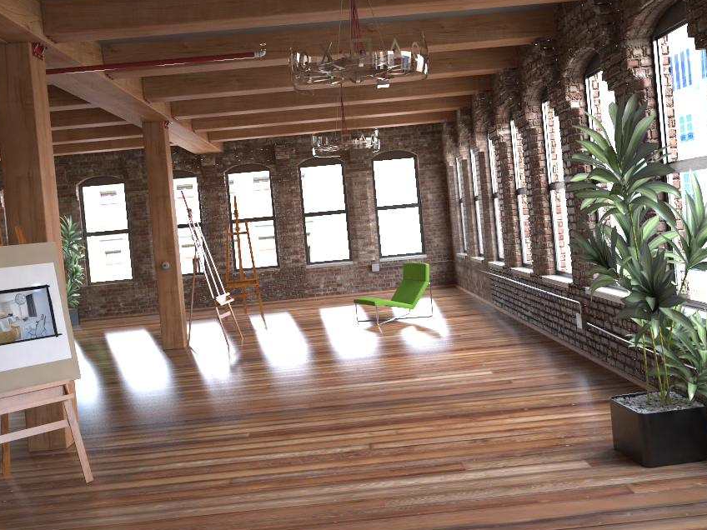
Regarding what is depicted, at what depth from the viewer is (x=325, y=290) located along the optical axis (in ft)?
48.9

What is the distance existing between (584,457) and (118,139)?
34.3 feet

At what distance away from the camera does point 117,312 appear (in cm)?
1482

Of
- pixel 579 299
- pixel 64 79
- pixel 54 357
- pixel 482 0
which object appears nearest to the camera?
pixel 54 357

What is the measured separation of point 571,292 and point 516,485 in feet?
12.3

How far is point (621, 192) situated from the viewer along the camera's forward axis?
4074mm

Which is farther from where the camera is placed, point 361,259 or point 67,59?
point 361,259

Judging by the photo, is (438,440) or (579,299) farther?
(579,299)

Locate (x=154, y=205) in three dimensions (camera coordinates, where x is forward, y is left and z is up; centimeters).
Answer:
(992, 268, 80)

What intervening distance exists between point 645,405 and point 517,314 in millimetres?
5520

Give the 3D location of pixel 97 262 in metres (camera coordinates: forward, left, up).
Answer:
(14.90, 5.17, 0.06)

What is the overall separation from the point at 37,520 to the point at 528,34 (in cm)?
575

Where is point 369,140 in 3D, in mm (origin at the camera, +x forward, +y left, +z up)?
(8270, -184, 1406)

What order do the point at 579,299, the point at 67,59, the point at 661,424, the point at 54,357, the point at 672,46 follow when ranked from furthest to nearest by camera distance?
the point at 579,299 → the point at 67,59 → the point at 672,46 → the point at 54,357 → the point at 661,424

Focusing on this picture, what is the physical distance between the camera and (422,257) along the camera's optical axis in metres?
14.9

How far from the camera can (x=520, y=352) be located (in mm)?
7736

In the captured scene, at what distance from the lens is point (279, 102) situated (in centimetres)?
988

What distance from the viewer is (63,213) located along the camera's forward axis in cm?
1467

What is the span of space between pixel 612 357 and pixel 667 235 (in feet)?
7.50

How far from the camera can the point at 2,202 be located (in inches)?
578

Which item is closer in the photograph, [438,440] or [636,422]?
[636,422]

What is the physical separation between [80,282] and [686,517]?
12.7 metres

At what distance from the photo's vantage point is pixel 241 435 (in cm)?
559
